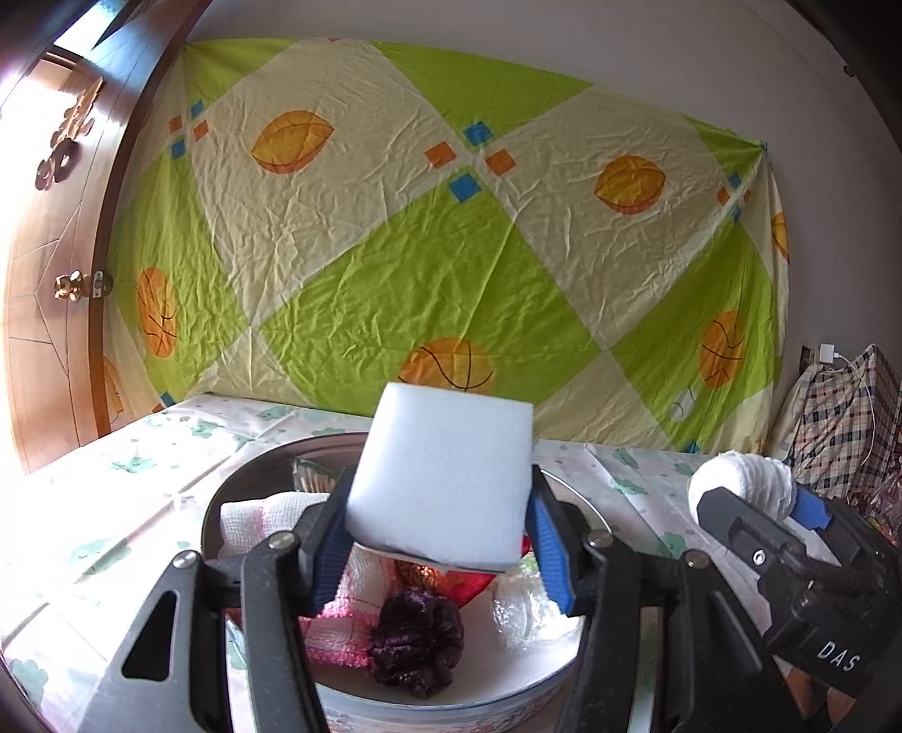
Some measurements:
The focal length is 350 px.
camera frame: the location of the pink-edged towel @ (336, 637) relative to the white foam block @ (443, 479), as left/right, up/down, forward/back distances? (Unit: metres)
left 0.051 meters, down 0.093 meters, forward 0.028 meters
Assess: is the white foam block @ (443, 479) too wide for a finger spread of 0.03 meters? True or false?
true
